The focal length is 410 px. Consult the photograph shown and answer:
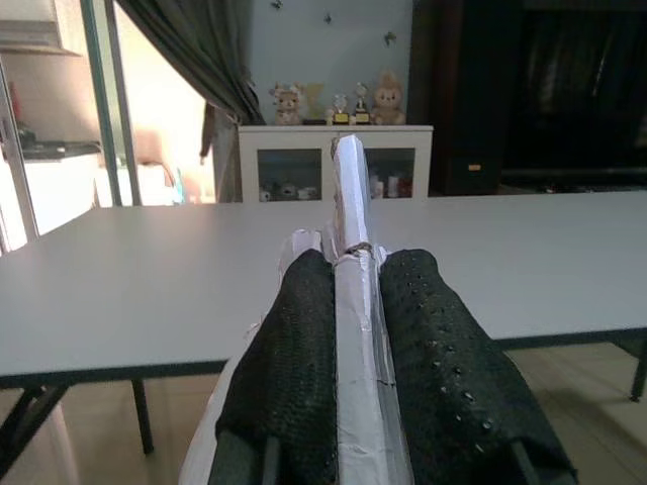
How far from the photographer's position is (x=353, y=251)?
9.1 cm

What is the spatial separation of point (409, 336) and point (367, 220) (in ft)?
0.131

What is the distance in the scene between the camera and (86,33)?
53.36 inches

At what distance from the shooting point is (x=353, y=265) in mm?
87

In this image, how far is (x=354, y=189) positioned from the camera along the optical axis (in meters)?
0.105

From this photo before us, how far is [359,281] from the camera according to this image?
0.083 m

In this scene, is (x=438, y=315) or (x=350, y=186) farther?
(x=350, y=186)

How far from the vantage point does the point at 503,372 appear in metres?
0.059

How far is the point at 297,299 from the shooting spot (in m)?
0.076

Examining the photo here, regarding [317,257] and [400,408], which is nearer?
[400,408]

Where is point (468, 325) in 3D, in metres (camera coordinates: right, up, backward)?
(0.023, -0.013, -0.066)

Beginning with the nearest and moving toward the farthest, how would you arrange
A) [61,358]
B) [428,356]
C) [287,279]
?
[428,356] → [287,279] → [61,358]

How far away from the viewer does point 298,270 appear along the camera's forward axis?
8.9 cm

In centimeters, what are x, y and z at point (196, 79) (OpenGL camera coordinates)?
(-43.5, 55.0, -138.5)

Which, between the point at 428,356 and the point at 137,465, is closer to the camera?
the point at 428,356

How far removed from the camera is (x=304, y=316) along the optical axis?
0.071 meters

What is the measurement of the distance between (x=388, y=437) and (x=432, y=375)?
1.2cm

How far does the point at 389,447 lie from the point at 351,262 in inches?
1.48

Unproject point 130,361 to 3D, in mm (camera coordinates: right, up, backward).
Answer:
(-194, -118, -409)

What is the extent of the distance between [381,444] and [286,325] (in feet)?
0.076

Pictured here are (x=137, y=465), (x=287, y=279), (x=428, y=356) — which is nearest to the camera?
(x=428, y=356)

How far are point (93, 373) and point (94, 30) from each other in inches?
54.15
